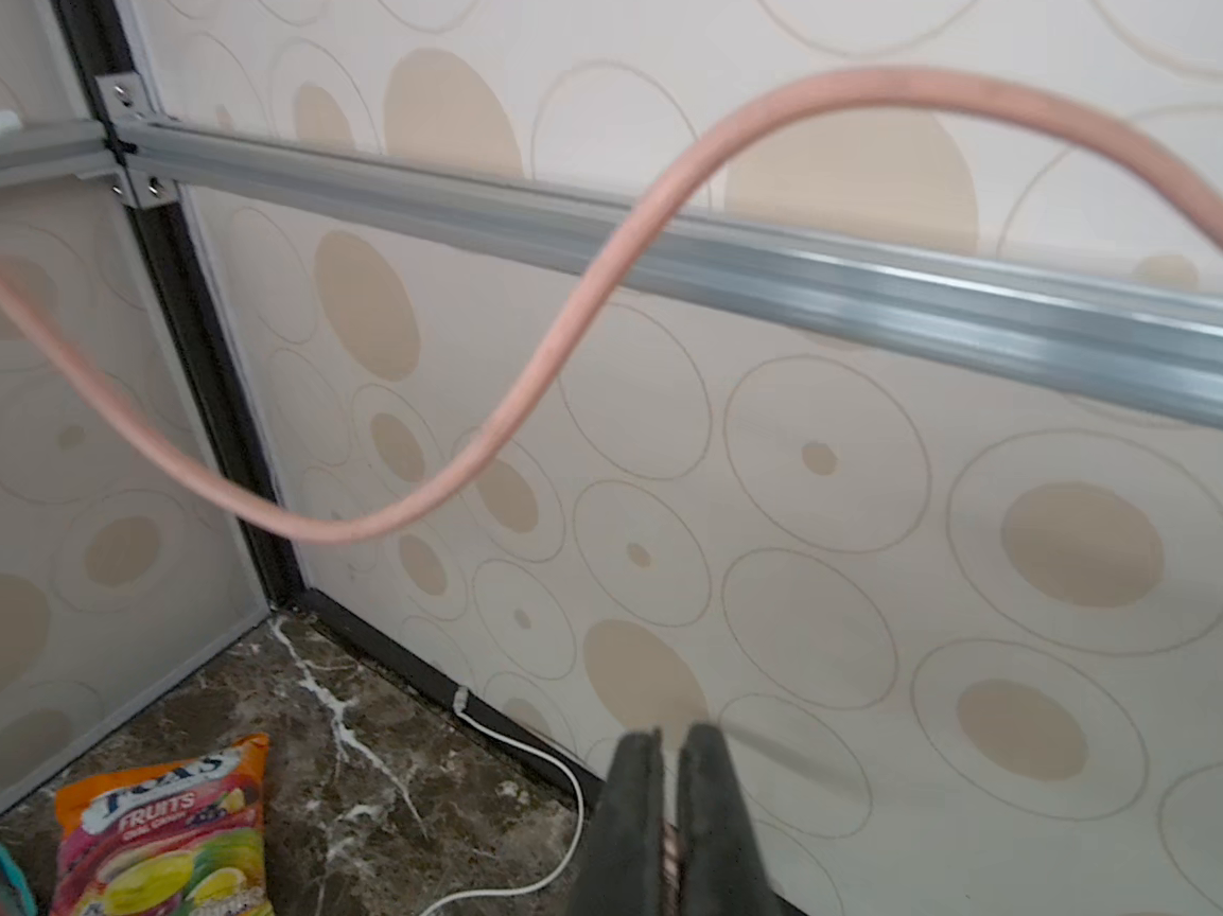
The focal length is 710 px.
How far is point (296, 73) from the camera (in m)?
0.433
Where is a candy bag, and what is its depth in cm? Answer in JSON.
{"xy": [160, 850], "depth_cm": 47.2}
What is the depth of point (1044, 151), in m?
0.237
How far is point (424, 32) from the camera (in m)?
0.364
